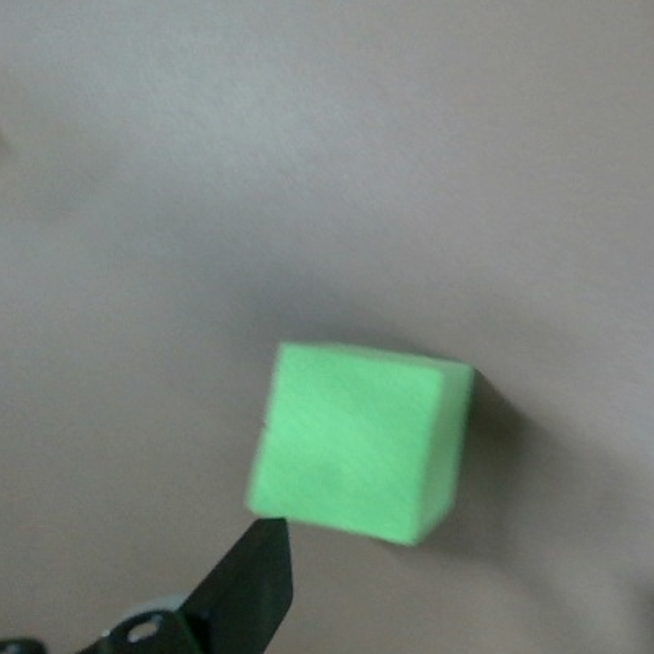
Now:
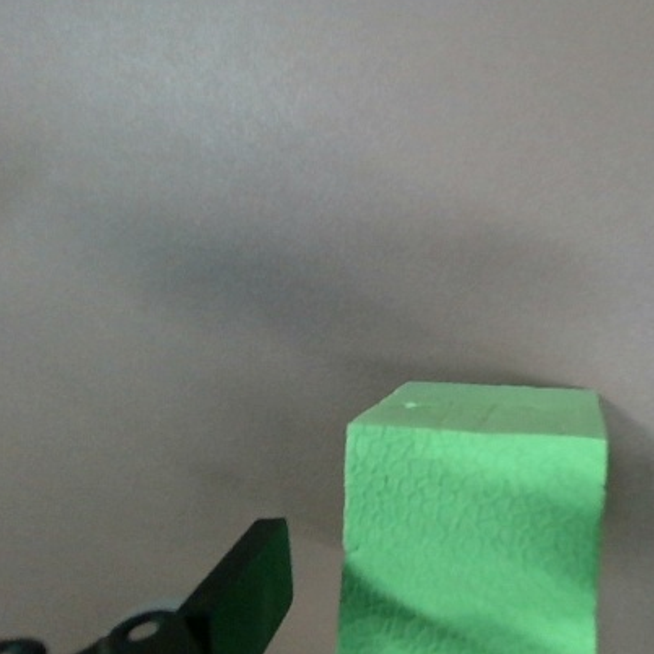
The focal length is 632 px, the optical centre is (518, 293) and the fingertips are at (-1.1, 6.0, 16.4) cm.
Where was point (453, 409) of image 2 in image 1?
[360, 355]
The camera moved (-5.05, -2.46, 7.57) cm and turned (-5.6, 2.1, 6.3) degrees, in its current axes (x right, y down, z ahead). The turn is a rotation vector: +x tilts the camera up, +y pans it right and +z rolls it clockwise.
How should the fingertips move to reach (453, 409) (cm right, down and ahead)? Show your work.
Match in image 1: (360, 355)
Lens distortion: small
Without the rotation = (360, 355) rotated by (5.6, -2.1, -6.3) degrees = (341, 312)
Parallax in x = 341 - 453 = -112 px
Pixels from centre = 341 - 518 = -177 px
Depth = (focal length × move right - pixels from centre × move ahead) / parallax = (632 × (-5.05) - (-177) × 7.57) / (-112) = (-3191.6 - (-1339.89)) / (-112) = -1851.71 / (-112) = 16.5 cm
Right of the camera = (x - centre x) × depth / focal length = (453 - 518) × 16.5 / 632 = -1.7 cm
Down from the camera = (y - centre y) × depth / focal length = (409 - 293) × 16.5 / 632 = 3.0 cm
From the fingertips = (right, down, depth) - fingertips = (-1.7, 3.0, 16.5) - (-1.1, 6.0, 16.4) = (-0.6, -3.0, 0.1) cm
Between the fingers? no
